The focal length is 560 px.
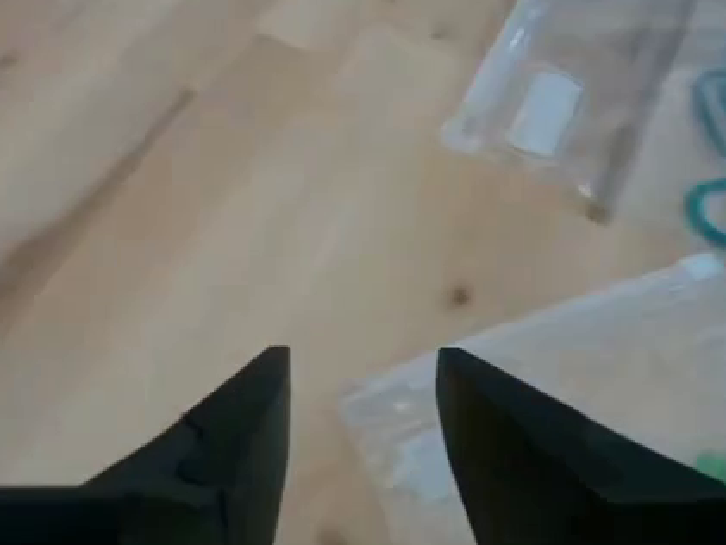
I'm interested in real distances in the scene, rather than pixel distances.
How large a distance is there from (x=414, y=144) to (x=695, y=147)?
0.408 ft

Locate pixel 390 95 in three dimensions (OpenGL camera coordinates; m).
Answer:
(0.012, 0.077, -0.246)

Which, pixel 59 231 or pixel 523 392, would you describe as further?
pixel 59 231

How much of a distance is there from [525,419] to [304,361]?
4.61 inches

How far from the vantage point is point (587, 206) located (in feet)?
0.762

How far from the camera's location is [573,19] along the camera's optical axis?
284 mm

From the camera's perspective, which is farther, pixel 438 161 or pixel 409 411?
pixel 438 161

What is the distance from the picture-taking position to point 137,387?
17.4cm

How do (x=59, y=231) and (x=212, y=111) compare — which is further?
(x=212, y=111)

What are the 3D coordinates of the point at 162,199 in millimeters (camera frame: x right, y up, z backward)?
(-76, 28, -207)

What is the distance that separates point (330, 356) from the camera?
18.8 centimetres

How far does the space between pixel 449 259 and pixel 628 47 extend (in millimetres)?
156

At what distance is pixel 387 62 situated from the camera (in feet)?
0.836

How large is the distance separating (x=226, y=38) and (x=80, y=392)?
0.167 m

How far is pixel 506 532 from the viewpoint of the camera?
3.10 inches

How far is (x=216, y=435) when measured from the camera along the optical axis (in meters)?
0.067

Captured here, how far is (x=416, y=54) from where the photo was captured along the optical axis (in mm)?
260
